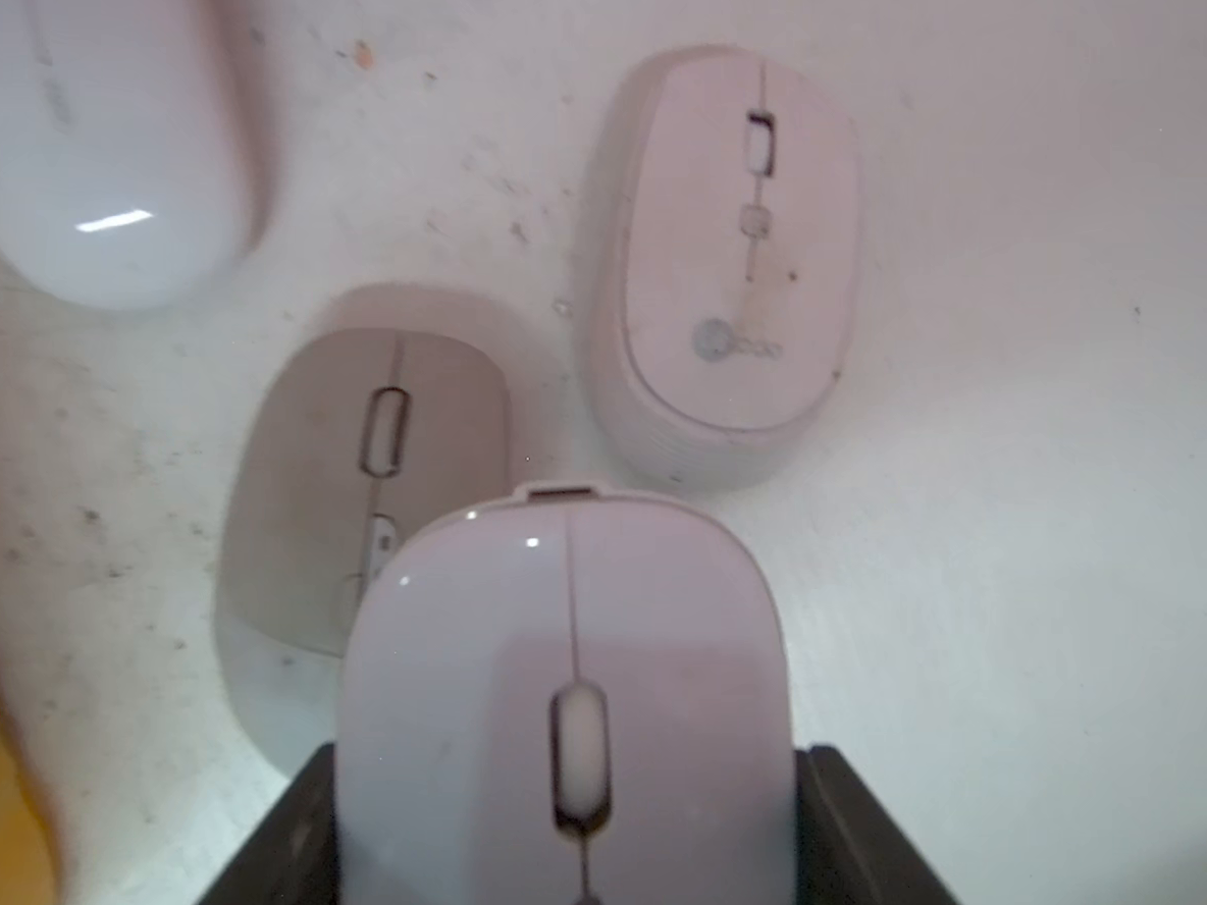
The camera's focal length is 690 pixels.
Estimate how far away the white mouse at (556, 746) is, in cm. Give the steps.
Physical size ≈ 5.3 cm
Opposite edges: (336, 746), (792, 746)
Size in pixels = 792 - 336 = 456 px
Depth = focal length · physical size / size in pixels = 690 · 5.3 / 456 = 8.0 cm
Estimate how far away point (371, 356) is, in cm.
15.7
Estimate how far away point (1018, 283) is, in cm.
19.1
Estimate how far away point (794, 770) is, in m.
0.08
